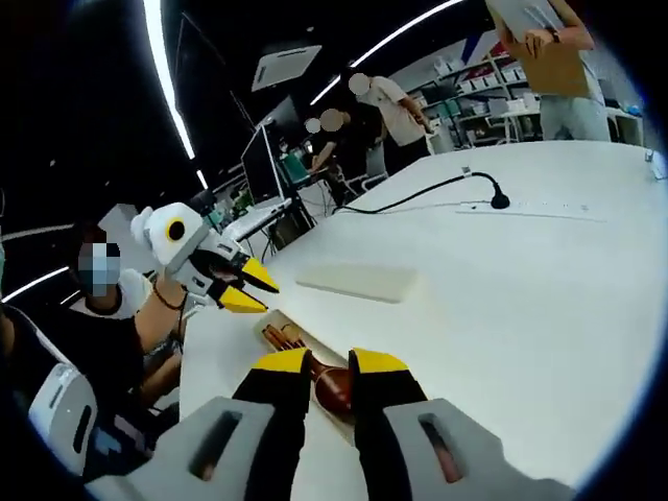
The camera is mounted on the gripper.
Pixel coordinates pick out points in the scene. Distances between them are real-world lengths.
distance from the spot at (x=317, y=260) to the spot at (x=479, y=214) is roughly 11 in
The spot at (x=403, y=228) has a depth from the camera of 14 in.
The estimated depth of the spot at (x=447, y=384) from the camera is 4 in.
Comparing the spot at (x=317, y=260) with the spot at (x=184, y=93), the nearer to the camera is the spot at (x=317, y=260).
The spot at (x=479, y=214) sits 11 in from the camera.
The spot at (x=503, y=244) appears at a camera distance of 8 in.
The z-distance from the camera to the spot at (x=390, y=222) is 16 in.
